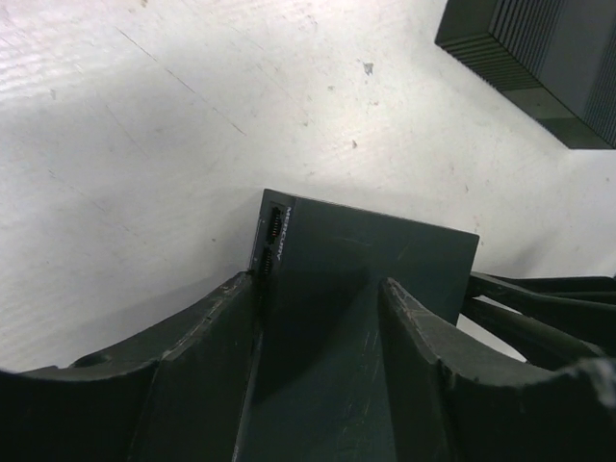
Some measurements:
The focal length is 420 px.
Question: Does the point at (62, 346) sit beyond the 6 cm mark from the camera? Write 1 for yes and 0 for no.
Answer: 1

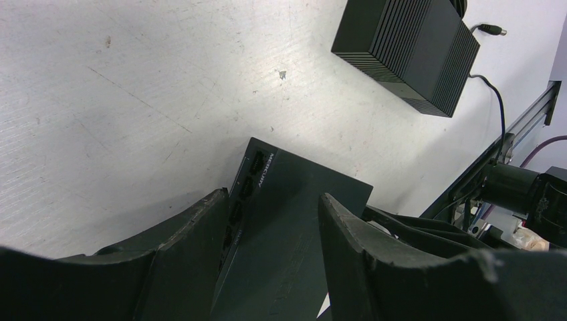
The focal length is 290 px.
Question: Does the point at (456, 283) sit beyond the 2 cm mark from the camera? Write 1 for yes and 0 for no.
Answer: 1

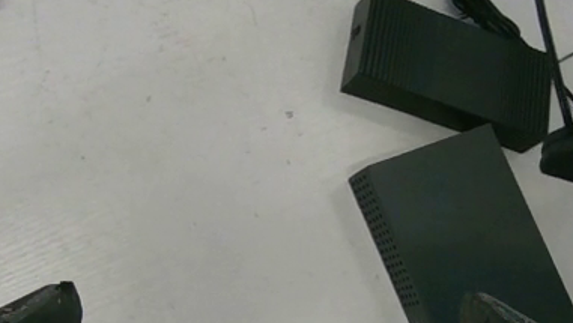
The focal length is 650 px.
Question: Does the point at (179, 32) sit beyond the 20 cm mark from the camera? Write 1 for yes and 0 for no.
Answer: 1

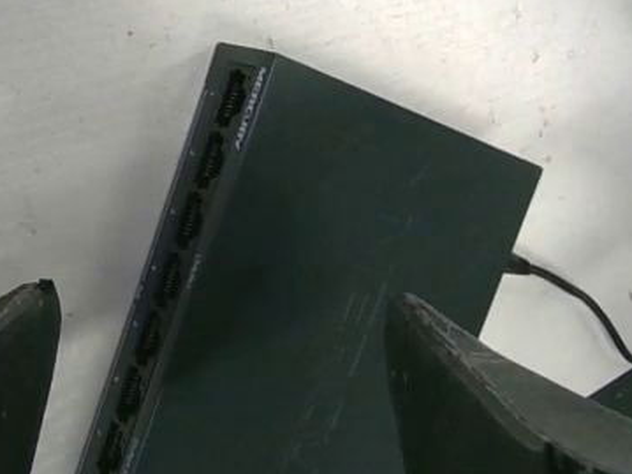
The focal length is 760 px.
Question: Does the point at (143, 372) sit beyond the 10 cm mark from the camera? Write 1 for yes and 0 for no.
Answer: 1

